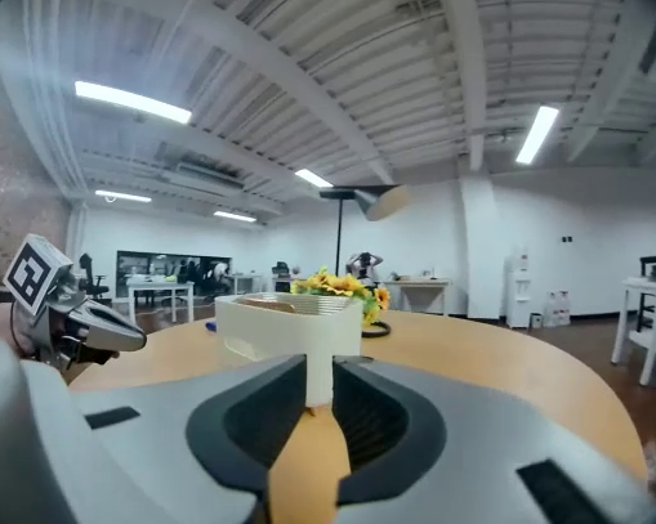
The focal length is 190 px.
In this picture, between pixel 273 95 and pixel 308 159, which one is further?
pixel 308 159

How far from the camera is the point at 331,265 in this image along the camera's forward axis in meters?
4.91

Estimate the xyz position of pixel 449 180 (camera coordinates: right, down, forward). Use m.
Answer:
(2.570, -1.700, 3.561)

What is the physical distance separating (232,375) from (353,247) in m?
4.52

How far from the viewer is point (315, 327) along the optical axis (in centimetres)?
20.0

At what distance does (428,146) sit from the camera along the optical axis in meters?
3.16

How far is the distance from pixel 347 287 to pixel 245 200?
18.276ft

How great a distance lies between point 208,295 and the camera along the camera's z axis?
17.089 ft

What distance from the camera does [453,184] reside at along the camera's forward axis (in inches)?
138.80

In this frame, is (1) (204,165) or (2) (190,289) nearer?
(2) (190,289)

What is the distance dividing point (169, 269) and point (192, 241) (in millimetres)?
1128

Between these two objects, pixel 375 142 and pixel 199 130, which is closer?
pixel 199 130

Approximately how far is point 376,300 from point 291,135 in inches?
137.80

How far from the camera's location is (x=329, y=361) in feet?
0.69

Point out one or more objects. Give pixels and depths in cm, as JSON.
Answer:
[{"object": "box", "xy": [286, 326], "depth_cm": 20.9}]

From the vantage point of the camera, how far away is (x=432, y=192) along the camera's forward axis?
12.247 ft

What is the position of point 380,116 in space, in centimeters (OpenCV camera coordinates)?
(84.9, -227.3, 256.2)

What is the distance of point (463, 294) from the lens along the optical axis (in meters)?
3.37
